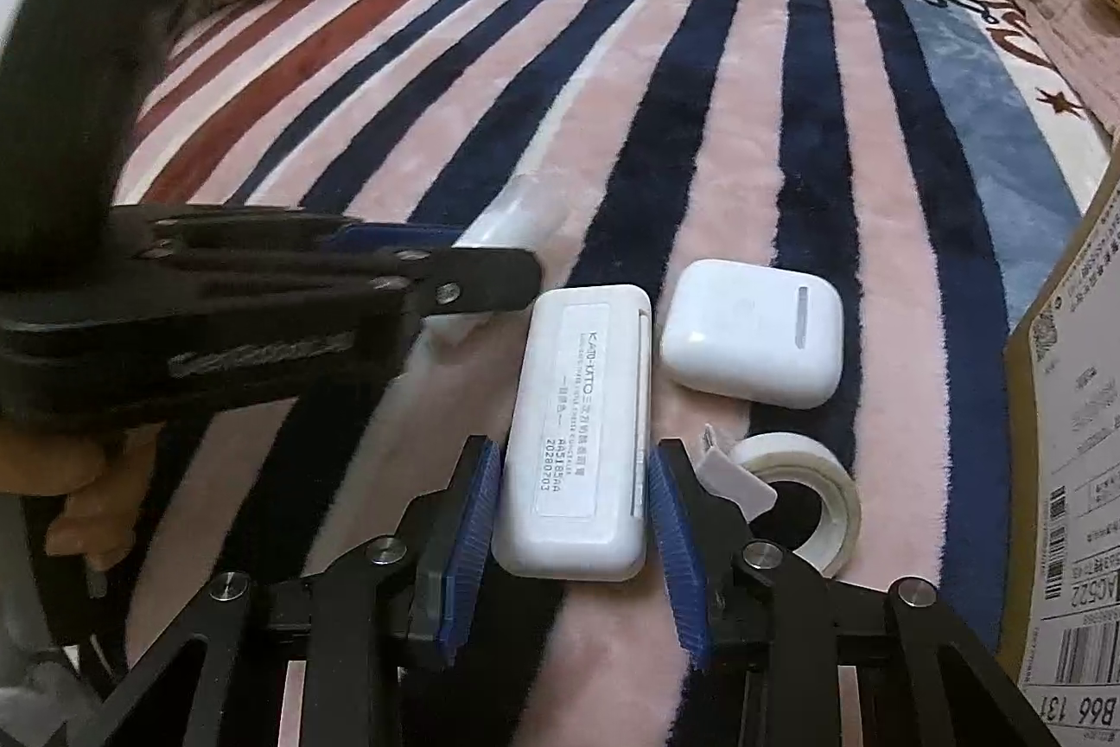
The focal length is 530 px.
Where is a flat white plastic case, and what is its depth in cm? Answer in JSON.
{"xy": [581, 438], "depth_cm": 12.4}
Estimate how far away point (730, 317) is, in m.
0.141
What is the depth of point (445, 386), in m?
0.159
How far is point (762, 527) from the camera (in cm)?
12.1
